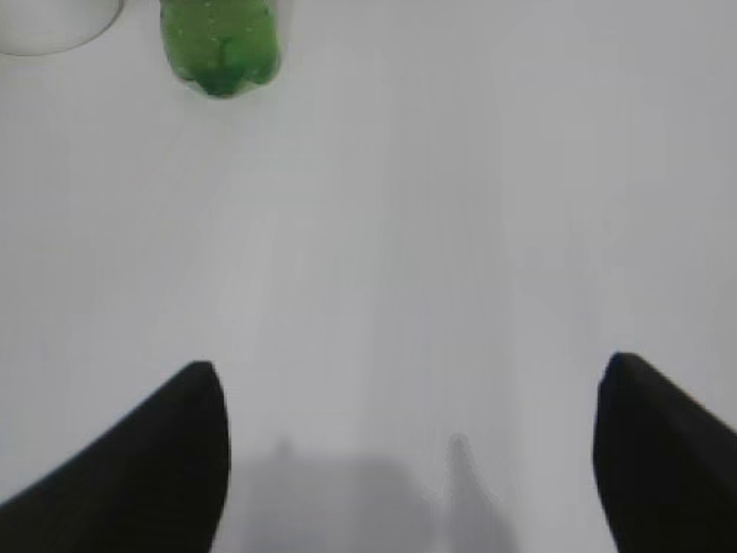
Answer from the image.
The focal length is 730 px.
> Which word, left or right, makes 'the green bottle at [218, 22] is not to the ___ of the gripper' false from the camera's view?
Left.
> Which border of the frame, left or right, lies nearest the green bottle at [218, 22]?
Left.
